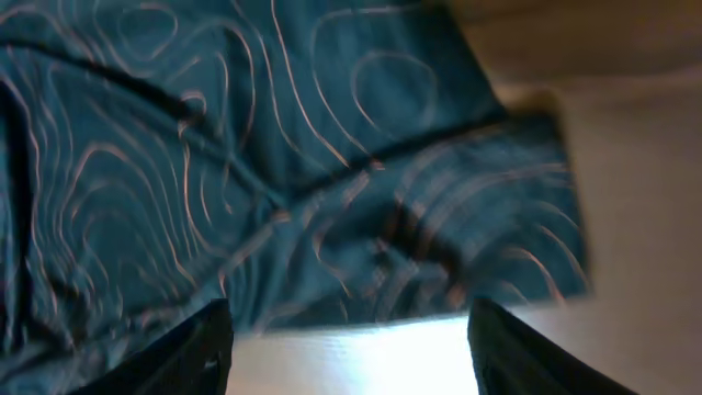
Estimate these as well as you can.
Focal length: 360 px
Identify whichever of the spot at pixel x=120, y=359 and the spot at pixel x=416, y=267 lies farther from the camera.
spot at pixel x=120, y=359
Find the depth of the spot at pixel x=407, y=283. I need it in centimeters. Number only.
20.3
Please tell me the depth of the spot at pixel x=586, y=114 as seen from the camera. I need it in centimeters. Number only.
15.8
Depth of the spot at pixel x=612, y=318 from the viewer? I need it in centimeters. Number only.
17.5
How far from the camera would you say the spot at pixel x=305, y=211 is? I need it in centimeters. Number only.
21.1
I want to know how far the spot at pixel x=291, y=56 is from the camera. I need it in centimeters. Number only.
19.1
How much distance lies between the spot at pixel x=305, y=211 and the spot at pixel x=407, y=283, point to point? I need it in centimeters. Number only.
7.2
